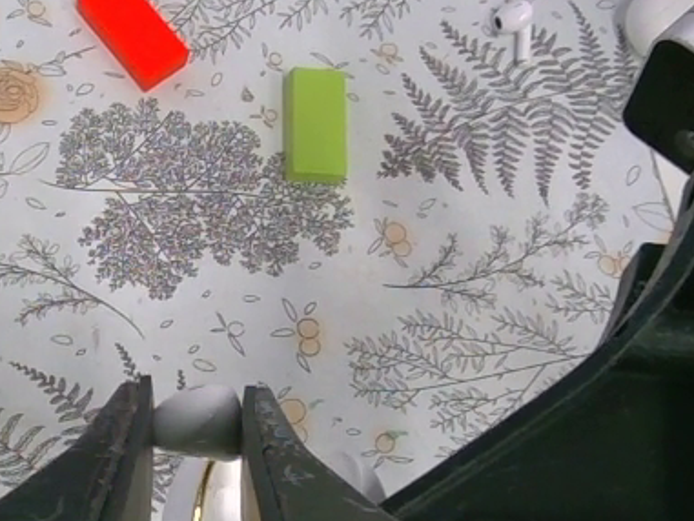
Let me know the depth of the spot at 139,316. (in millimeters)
319
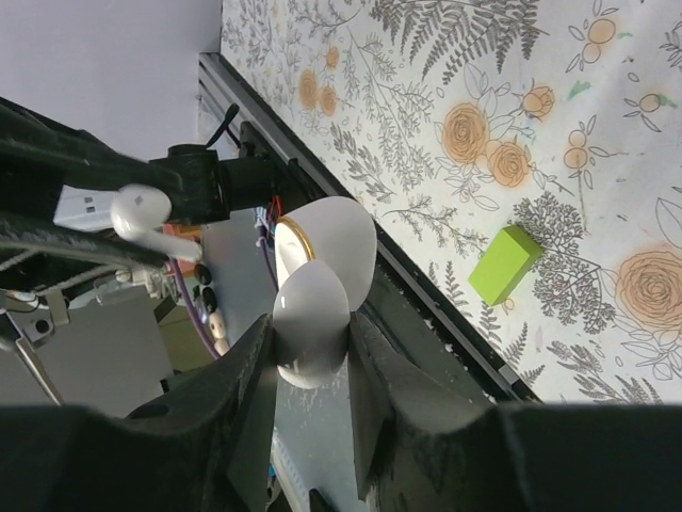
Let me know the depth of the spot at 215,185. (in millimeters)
508
